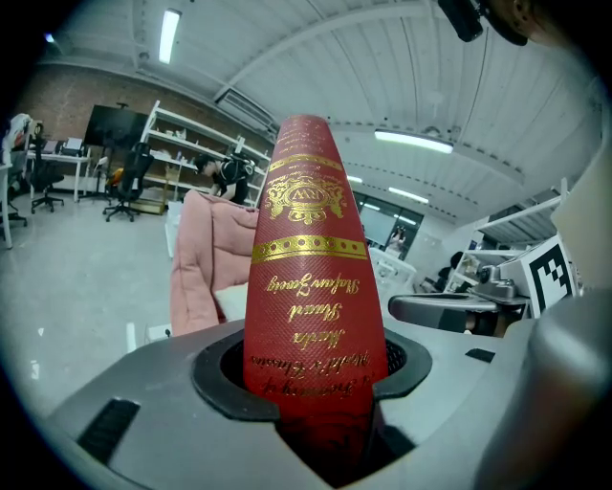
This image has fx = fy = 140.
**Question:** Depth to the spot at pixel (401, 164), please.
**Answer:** The spot at pixel (401, 164) sits about 286.5 cm away.

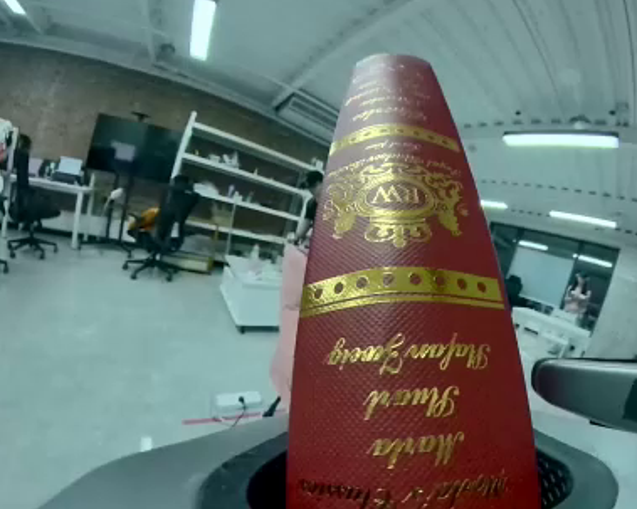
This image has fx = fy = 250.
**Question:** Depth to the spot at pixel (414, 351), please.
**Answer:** The spot at pixel (414, 351) sits about 6.0 cm away.

